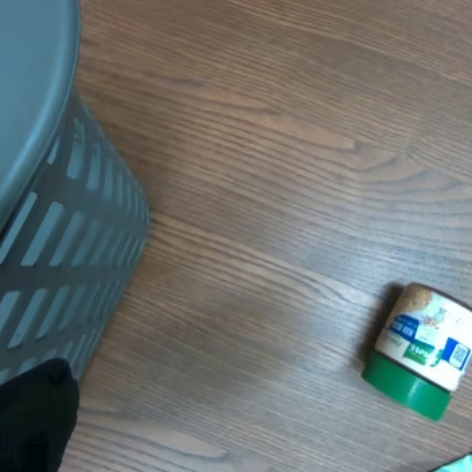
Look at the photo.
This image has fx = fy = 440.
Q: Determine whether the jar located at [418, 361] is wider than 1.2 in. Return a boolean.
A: True
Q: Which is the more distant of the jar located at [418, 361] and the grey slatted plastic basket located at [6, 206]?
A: The jar.
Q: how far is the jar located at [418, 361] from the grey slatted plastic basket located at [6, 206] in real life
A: 27.5 cm.
